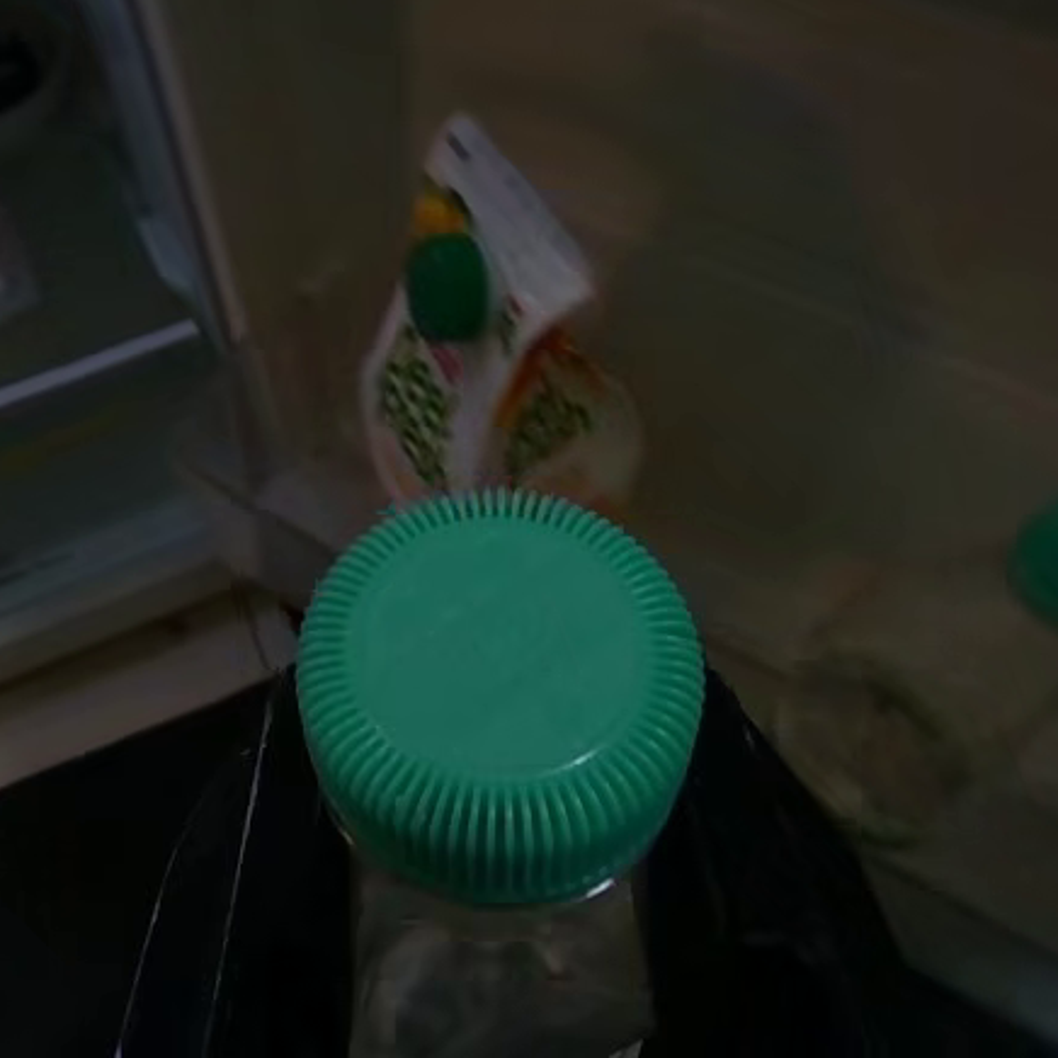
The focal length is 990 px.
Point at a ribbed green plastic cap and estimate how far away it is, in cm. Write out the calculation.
Pixel: (501, 658)
Edge pixels: (501, 491), (501, 903)
Apparent size = 903 − 491 = 412 px
Real size ≈ 3.2 cm
Depth = focal length × real size ÷ apparent size = 990 × 3.2 ÷ 412 = 7.7 cm
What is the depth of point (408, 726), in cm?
6.8
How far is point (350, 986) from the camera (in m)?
0.077
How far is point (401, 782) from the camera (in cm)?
6.5
